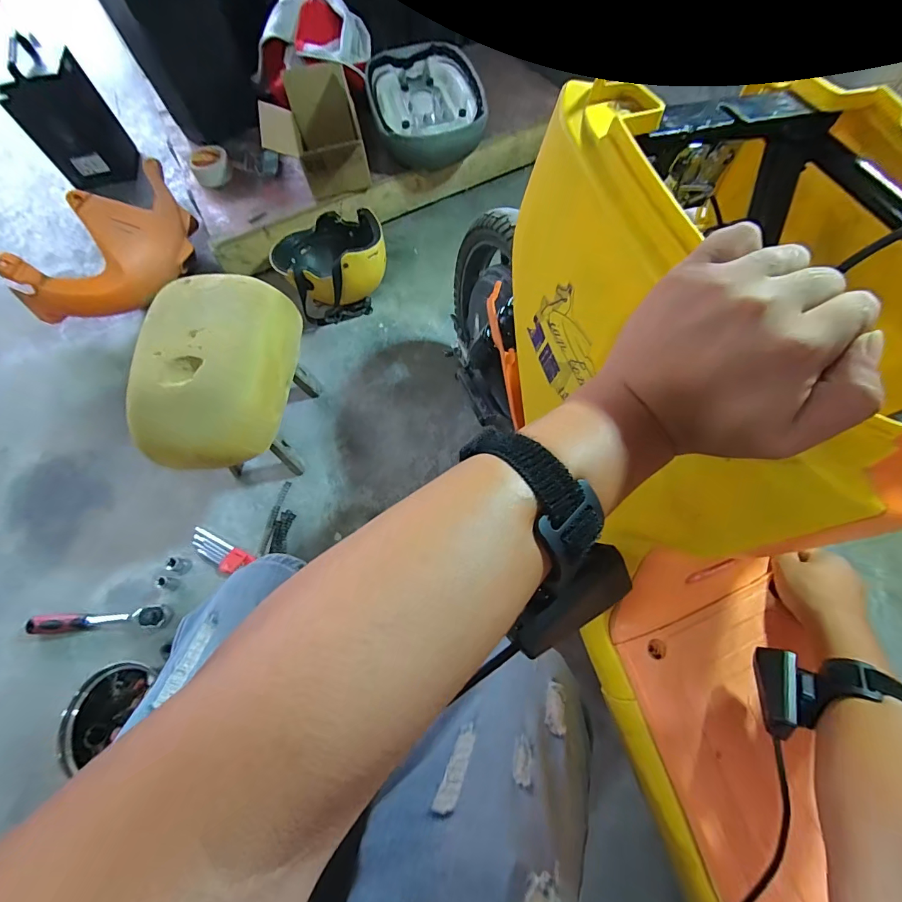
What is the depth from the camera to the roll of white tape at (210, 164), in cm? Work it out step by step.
Opposite edges: (210, 145), (210, 189)
Physical span across the line of sight ≈ 11.2 cm
Apparent span = 189 − 145 = 44 px
Focal length ≈ 410 px
Depth = focal length × physical span ÷ apparent span = 410 × 11.2 ÷ 44 = 104.4 cm
